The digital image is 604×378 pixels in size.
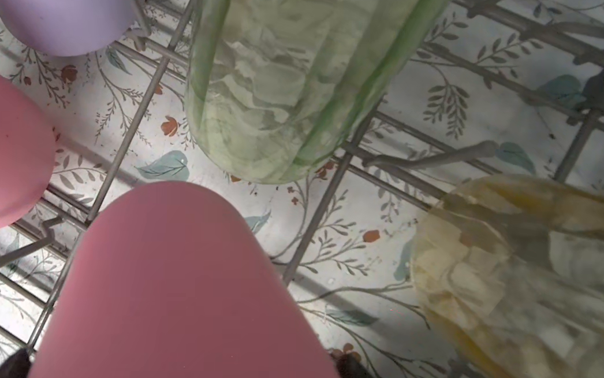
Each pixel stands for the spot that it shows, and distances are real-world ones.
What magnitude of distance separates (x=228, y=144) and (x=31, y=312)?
0.606 feet

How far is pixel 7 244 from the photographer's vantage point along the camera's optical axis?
0.714ft

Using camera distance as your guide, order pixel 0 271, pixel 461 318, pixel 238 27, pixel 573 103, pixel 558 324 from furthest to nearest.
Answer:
pixel 573 103 > pixel 0 271 > pixel 461 318 > pixel 558 324 > pixel 238 27

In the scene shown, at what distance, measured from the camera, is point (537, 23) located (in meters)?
0.258

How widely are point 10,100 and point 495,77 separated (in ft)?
0.838

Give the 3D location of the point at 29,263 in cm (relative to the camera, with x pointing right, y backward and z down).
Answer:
(-17.6, -22.0, 4.8)

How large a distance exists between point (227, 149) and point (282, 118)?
0.041 m

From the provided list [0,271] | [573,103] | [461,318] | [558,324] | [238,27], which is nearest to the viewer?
[238,27]

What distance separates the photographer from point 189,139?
232mm

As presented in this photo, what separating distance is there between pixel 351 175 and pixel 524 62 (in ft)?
0.361

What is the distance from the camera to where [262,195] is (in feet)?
0.785

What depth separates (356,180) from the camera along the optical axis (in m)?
0.247

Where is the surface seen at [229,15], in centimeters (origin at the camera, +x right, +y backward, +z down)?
(-1.9, -10.1, -4.4)

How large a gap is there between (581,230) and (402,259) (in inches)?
3.94

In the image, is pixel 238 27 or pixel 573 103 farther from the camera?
pixel 573 103

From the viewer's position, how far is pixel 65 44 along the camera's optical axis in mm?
161

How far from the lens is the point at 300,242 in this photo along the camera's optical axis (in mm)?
244

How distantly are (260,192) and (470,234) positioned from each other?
4.13 inches

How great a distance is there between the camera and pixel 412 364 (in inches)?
10.06

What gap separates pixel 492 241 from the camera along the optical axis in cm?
18.2

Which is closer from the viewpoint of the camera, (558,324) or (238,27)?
(238,27)

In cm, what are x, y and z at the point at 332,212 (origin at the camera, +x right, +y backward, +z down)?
(1.5, -24.6, 1.2)
